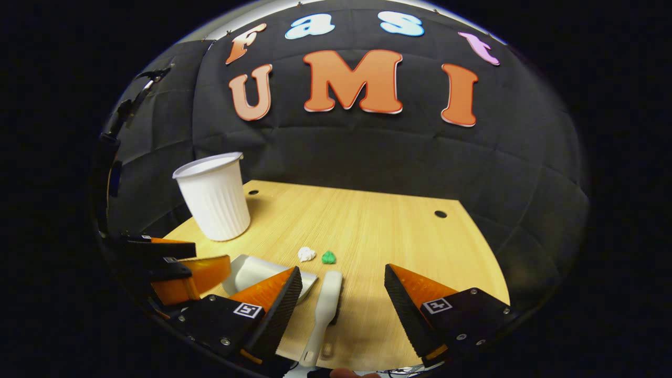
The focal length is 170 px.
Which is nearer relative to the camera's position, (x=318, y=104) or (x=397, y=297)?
(x=397, y=297)

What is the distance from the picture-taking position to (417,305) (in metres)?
0.07

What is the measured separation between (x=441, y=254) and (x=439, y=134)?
420 mm

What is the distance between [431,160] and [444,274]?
41.5 cm

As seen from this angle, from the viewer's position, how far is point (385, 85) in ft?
1.30

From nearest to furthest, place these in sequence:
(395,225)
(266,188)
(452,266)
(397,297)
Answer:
1. (397,297)
2. (452,266)
3. (395,225)
4. (266,188)

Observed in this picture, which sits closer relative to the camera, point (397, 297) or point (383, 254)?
point (397, 297)

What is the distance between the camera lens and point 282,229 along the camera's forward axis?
0.45 m

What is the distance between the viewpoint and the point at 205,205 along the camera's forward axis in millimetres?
315

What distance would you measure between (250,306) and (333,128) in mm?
548

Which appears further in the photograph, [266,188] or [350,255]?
[266,188]

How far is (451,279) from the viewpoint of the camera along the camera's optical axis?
269 mm

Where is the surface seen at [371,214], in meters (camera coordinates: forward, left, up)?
(0.510, -0.108, -0.077)

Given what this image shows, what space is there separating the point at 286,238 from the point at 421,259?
1.147ft

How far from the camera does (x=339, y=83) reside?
1.365 feet

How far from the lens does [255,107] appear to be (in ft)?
1.63

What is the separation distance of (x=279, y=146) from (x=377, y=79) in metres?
0.44

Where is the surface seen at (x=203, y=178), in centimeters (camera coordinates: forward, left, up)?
(28.8, 29.8, 3.8)

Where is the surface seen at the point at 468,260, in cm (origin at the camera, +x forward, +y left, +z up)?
(30.9, -34.6, -20.1)

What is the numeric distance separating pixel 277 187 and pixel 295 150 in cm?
20.0

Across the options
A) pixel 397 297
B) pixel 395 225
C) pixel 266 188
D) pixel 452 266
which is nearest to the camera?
pixel 397 297

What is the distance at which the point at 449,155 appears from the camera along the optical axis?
0.48 meters

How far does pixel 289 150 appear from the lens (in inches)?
23.24
